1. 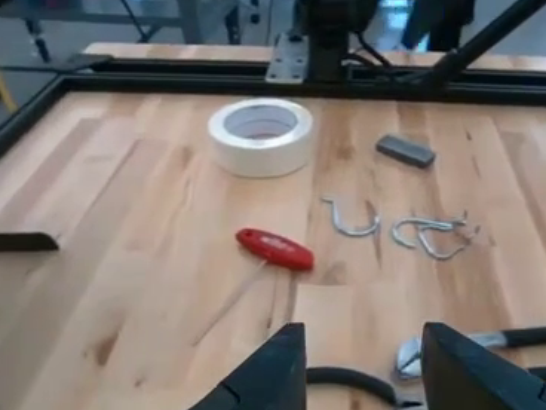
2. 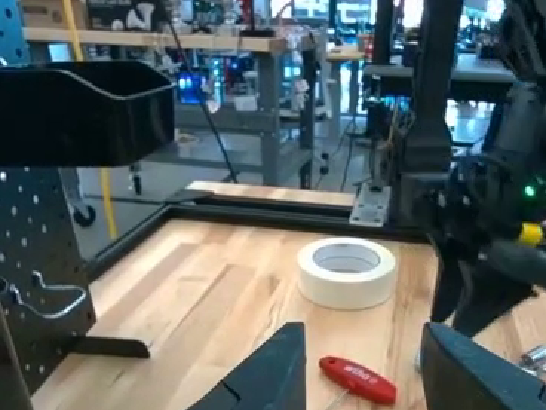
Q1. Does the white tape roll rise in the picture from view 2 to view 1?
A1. Yes.

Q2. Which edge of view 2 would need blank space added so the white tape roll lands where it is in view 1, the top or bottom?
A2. Bottom.

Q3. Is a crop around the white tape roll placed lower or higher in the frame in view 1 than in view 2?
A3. Higher.

